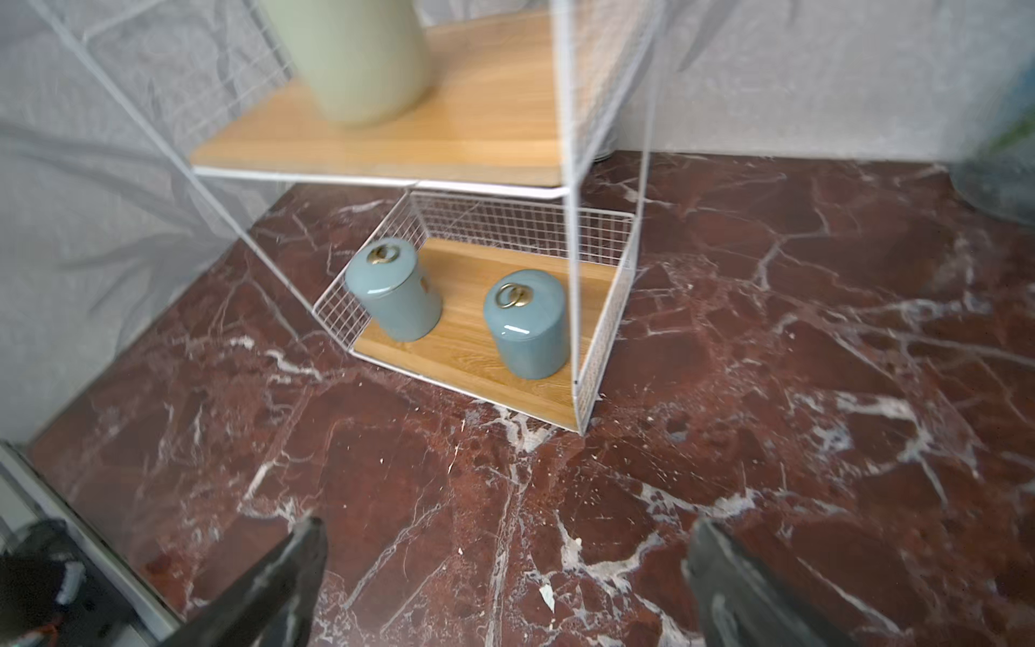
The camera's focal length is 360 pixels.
The true width of the small tin at pixel <386, 279> is 71 millimeters.
The z-distance from the camera to the small tin at pixel <386, 279> is 372 millimeters.
